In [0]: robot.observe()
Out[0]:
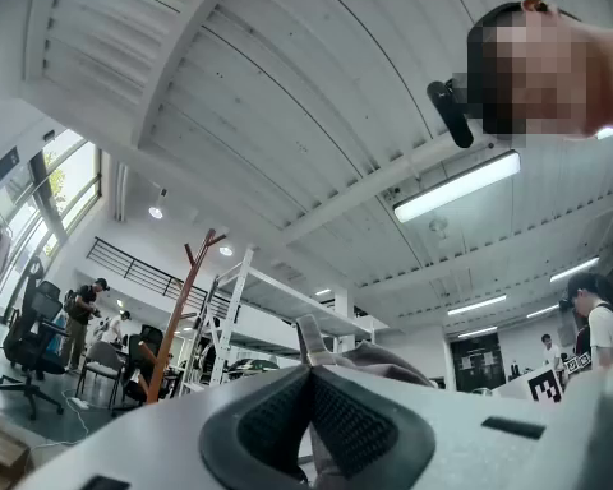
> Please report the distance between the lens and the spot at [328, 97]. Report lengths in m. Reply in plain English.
Around 1.34 m.
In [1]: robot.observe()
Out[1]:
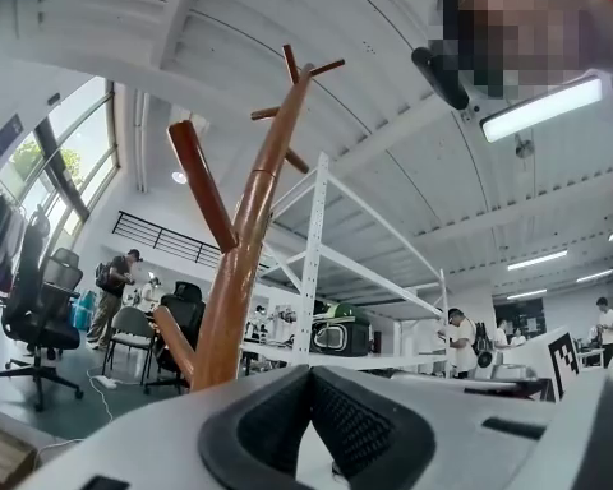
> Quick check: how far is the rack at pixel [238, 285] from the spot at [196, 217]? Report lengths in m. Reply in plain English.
Looks like 6.89 m.
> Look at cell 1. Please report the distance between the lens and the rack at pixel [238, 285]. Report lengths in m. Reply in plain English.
0.14 m, roughly.
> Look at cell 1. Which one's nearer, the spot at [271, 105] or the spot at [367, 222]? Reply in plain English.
The spot at [367, 222] is in front.
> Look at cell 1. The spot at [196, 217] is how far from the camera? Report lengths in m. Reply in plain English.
5.94 m, roughly.
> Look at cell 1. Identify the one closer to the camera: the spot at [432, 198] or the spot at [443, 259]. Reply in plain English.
The spot at [432, 198] is closer to the camera.
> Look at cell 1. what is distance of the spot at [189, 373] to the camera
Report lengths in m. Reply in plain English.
Somewhere near 0.11 m.
